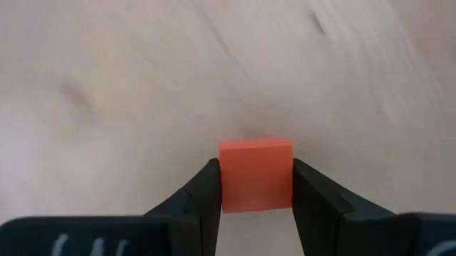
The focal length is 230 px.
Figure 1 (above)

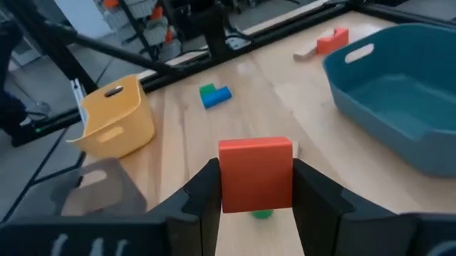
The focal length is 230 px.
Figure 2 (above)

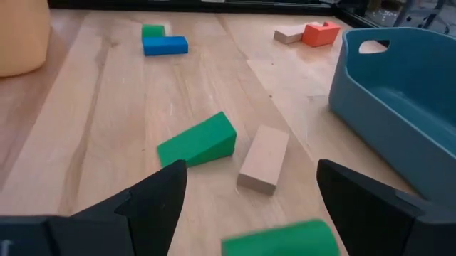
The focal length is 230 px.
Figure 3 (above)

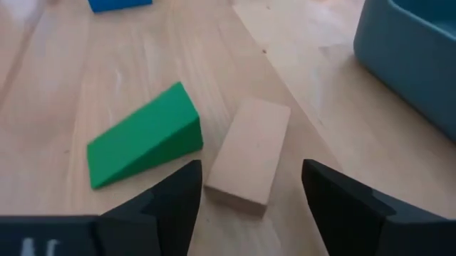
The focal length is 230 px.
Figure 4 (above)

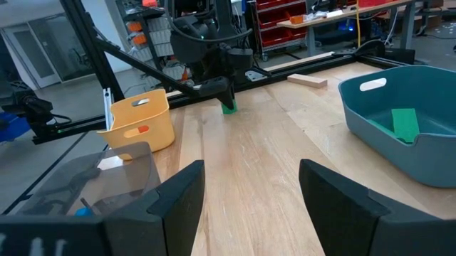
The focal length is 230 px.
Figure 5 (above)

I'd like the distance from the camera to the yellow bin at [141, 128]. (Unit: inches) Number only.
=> 17.3
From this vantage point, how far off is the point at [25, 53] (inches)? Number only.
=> 178.7
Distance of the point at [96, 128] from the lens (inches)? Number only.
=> 26.8
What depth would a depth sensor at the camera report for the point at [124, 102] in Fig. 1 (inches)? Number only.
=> 5.0
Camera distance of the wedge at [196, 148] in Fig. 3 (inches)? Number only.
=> 7.2
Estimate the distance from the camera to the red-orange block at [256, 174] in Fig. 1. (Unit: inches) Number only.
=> 3.6
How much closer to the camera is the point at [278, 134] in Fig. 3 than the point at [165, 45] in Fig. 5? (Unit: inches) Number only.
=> 91.8
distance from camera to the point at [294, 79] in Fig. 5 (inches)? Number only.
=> 25.4
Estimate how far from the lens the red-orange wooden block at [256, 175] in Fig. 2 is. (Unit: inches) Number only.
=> 3.6
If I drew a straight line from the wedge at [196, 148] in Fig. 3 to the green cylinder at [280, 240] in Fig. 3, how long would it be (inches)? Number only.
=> 3.6
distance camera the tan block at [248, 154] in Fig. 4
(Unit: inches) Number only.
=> 4.4
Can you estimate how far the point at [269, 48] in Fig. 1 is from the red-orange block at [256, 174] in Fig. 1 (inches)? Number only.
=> 2.6
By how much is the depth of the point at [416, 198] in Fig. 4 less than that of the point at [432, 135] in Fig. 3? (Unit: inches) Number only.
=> 5.2
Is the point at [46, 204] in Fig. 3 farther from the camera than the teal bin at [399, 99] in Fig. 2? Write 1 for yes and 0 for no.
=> 0
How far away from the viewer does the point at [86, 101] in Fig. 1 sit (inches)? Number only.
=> 5.1
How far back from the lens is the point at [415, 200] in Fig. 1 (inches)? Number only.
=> 4.2
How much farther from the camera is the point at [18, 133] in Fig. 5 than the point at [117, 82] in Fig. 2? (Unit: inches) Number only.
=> 101.0
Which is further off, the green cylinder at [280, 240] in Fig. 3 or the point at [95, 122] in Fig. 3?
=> point at [95, 122] in Fig. 3
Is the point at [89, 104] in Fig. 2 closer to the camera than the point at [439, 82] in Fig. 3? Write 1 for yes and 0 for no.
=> 0
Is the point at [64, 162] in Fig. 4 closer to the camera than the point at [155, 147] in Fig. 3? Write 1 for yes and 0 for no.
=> 1
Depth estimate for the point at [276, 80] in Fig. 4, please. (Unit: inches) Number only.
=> 6.5
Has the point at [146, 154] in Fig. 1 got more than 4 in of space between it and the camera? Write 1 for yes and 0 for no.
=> 1
